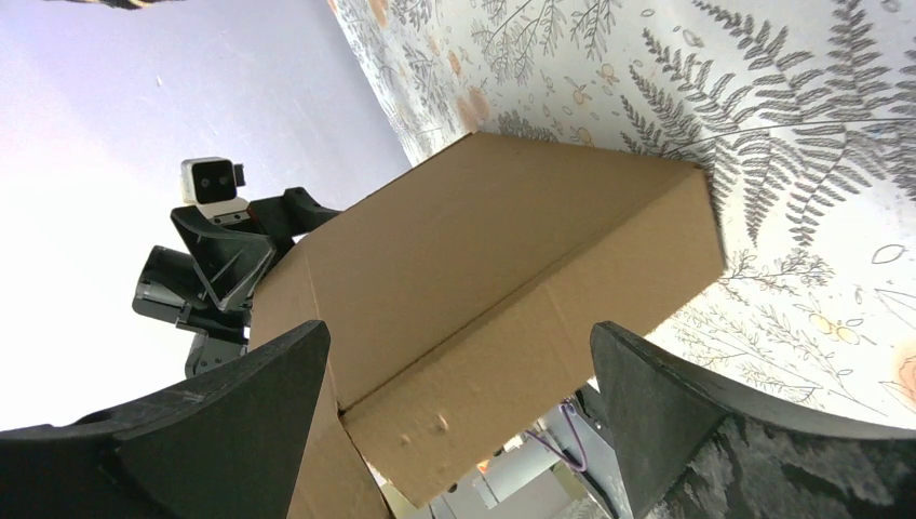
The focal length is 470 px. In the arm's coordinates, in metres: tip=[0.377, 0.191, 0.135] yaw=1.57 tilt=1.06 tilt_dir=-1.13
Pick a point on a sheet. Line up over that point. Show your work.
Sheet: pixel (762, 89)
Spot straight below the gripper: (759, 137)
Error right in the picture ~ -0.011 m
Error up in the picture ~ 0.015 m
Picture right, in the arm's axes = (cos(yaw), sin(yaw)) = (cos(1.57), sin(1.57)) = (0.001, 1.000)
Picture up, in the arm's axes = (-sin(yaw), cos(yaw)) = (-1.000, 0.001)
Move = error right * picture right + error up * picture up = -0.011 * (0.001, 1.000) + 0.015 * (-1.000, 0.001) = (-0.015, -0.011) m
Target = tip + move = (0.377, 0.191) + (-0.015, -0.011) = (0.362, 0.180) m
Length of the move = sqrt((-0.015)**2 + (-0.011)**2) = 0.019 m
Lined up already (within 0.02 m)? 0.019 < 0.02, so yes
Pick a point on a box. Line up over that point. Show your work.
Box: pixel (533, 238)
Spot straight below the gripper: (759, 137)
Error right in the picture ~ -0.025 m
Error up in the picture ~ -0.054 m
Picture right, in the arm's axes = (cos(yaw), sin(yaw)) = (cos(1.57), sin(1.57)) = (0.001, 1.000)
Picture up, in the arm's axes = (-sin(yaw), cos(yaw)) = (-1.000, 0.001)
Move = error right * picture right + error up * picture up = -0.025 * (0.001, 1.000) + (-0.054) * (-1.000, 0.001) = (0.054, -0.025) m
Target = tip + move = (0.377, 0.191) + (0.054, -0.025) = (0.431, 0.166) m
Length of the move = sqrt(0.054**2 + (-0.025)**2) = 0.060 m
Lined up already (within 0.02 m)? 0.060 >= 0.02, so no
